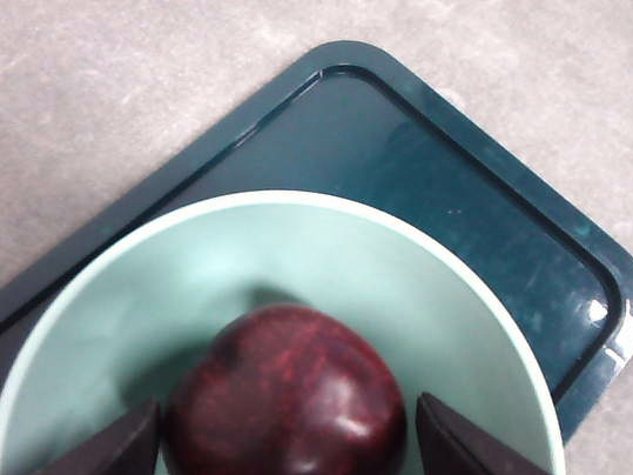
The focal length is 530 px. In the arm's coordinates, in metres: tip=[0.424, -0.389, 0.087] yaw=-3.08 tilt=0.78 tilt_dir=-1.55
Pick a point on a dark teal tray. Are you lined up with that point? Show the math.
Dark teal tray: at (433, 178)
Spot straight below the gripper: (295, 411)
Gap right in the picture ≈ 0.056 m
Gap up in the picture ≈ 0.098 m
Picture right, in the arm's axes = (cos(yaw), sin(yaw)) = (cos(-3.08), sin(-3.08)) = (-0.998, -0.062)
Picture up, in the arm's axes = (-sin(yaw), cos(yaw)) = (0.062, -0.998)
Move = gap right × picture right + gap up × picture up = 0.056 × (-0.998, -0.062) + 0.098 × (0.062, -0.998) = (-0.050, -0.101) m
New position = tip + move = (0.424, -0.389) + (-0.050, -0.101) = (0.374, -0.490) m
Length of the move = √((-0.050)² + (-0.101)²) = 0.113 m
Lined up (within 0.02 m)? 0.113 ≥ 0.02, so no
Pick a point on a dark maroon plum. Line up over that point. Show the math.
Dark maroon plum: at (288, 428)
Spot straight below the gripper: (295, 411)
Gap right in the picture ≈ -0.002 m
Gap up in the picture ≈ -0.007 m
Picture right, in the arm's axes = (cos(yaw), sin(yaw)) = (cos(-3.08), sin(-3.08)) = (-0.998, -0.062)
Picture up, in the arm's axes = (-sin(yaw), cos(yaw)) = (0.062, -0.998)
Move = gap right × picture right + gap up × picture up = -0.002 × (-0.998, -0.062) + (-0.007) × (0.062, -0.998) = (0.002, 0.007) m
New position = tip + move = (0.424, -0.389) + (0.002, 0.007) = (0.426, -0.382) m
Length of the move = √(0.002² + 0.007²) = 0.007 m
Lined up already (within 0.02 m)? 0.007 < 0.02, so yes
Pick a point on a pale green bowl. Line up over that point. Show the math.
Pale green bowl: at (257, 252)
Spot straight below the gripper: (295, 411)
Gap right in the picture ≈ -0.010 m
Gap up in the picture ≈ 0.046 m
Picture right, in the arm's axes = (cos(yaw), sin(yaw)) = (cos(-3.08), sin(-3.08)) = (-0.998, -0.062)
Picture up, in the arm's axes = (-sin(yaw), cos(yaw)) = (0.062, -0.998)
Move = gap right × picture right + gap up × picture up = -0.010 × (-0.998, -0.062) + 0.046 × (0.062, -0.998) = (0.013, -0.045) m
New position = tip + move = (0.424, -0.389) + (0.013, -0.045) = (0.437, -0.434) m
Length of the move = √(0.013² + (-0.045)²) = 0.047 m
Lined up already (within 0.02 m)? 0.047 ≥ 0.02, so no
